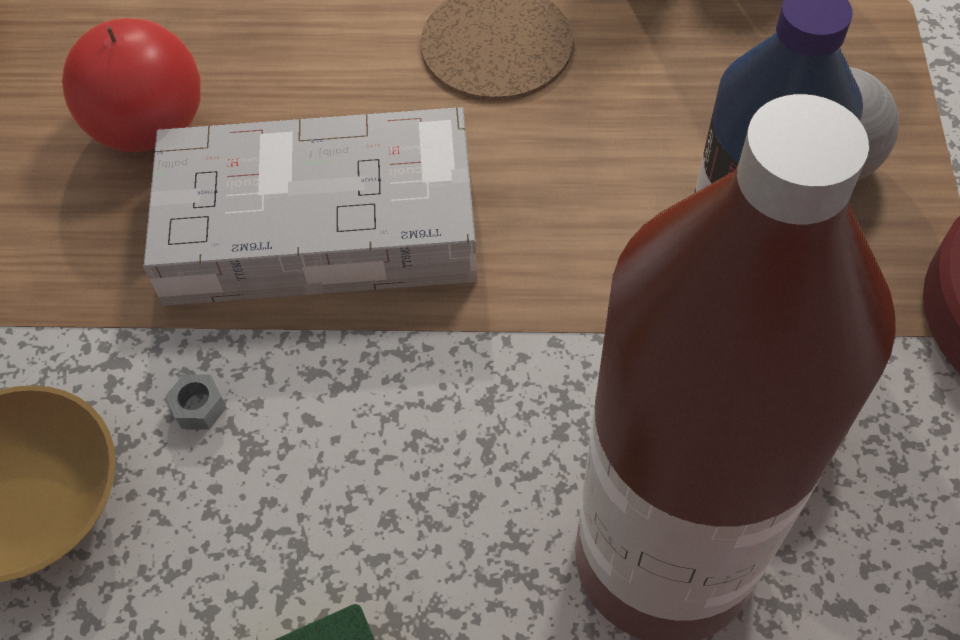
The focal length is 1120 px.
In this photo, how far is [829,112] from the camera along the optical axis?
0.286m

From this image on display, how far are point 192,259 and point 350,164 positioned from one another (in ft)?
0.336

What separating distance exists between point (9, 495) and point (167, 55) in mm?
260

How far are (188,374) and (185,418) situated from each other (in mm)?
26

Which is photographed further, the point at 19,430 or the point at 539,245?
the point at 539,245

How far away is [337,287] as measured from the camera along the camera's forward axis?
0.625 meters

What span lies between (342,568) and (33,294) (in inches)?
9.73

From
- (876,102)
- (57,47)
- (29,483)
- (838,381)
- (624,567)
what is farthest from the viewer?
(57,47)

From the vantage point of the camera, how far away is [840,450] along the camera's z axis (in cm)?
57.4

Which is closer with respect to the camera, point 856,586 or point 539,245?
point 856,586

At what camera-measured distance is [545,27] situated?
2.388 ft

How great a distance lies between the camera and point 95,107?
63.5cm

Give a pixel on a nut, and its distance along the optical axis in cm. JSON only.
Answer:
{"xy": [192, 389], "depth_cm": 59.4}

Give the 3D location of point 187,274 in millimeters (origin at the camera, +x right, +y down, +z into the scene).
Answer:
(-158, -25, 603)

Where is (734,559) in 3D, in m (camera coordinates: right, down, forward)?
(0.097, 0.091, 0.425)

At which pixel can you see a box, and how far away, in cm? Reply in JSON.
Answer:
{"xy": [310, 207], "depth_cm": 61.1}

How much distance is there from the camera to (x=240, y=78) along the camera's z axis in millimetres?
717

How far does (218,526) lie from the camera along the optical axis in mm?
561

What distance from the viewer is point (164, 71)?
2.096 feet
